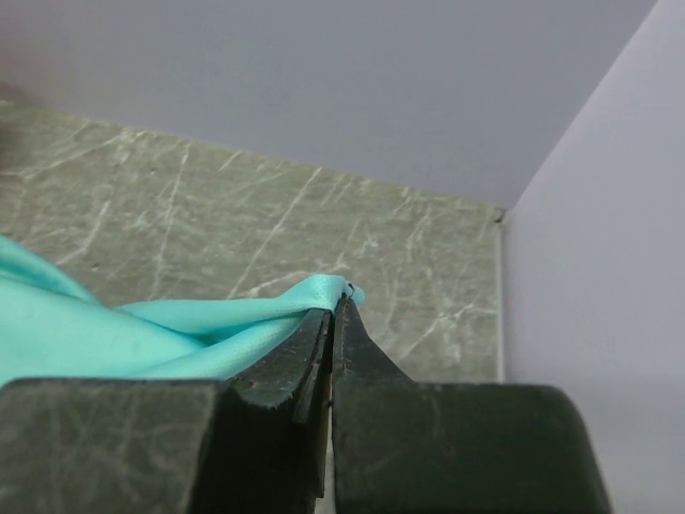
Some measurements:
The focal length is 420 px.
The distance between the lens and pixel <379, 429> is 3 cm.
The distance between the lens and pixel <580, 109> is 59 cm.
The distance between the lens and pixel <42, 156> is 70 cm.
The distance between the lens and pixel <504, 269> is 70 cm.
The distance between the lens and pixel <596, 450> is 40 cm.
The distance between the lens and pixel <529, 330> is 59 cm.
